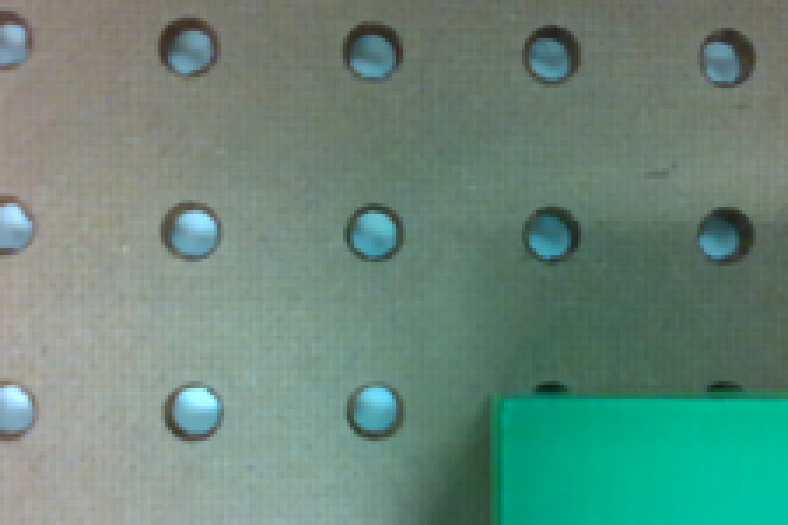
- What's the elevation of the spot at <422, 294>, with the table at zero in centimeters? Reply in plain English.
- Its height is 0.0 centimetres.
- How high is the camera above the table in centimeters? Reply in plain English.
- The camera is at 15.1 centimetres.
